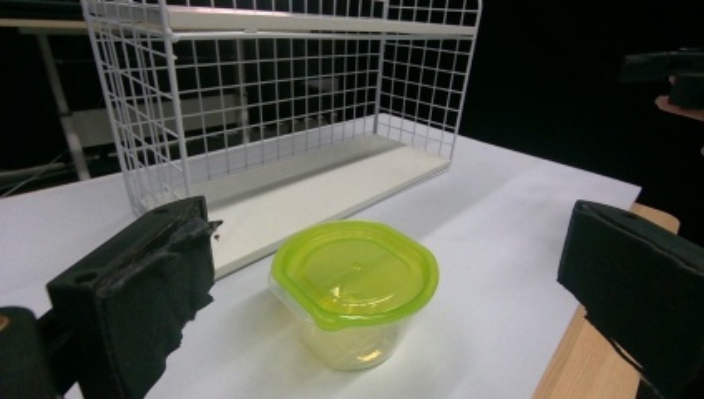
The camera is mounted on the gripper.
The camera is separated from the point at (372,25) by 13.3 inches.
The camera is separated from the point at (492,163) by 23.2 inches.
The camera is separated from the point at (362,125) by 26.9 inches.
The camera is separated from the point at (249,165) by 19.1 inches.
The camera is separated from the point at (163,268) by 2.6 inches.
